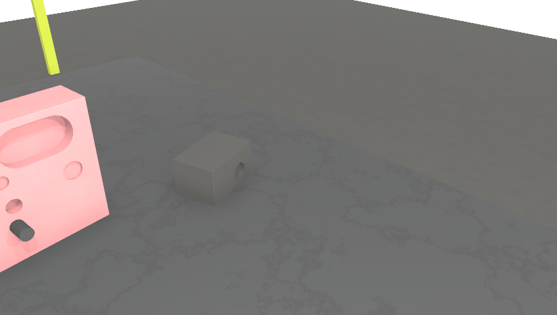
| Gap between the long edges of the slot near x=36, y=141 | 4.5 centimeters |
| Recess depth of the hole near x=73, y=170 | 0.4 centimeters |
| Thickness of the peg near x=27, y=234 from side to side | 1.6 centimeters |
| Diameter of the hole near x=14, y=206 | 1.7 centimeters |
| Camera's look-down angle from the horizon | 30° |
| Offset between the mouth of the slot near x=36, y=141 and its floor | 1.6 centimeters |
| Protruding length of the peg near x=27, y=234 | 2.3 centimeters |
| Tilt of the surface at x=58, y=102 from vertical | 88° |
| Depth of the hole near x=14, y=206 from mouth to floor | 1.2 centimeters |
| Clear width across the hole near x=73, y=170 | 2.3 centimeters |
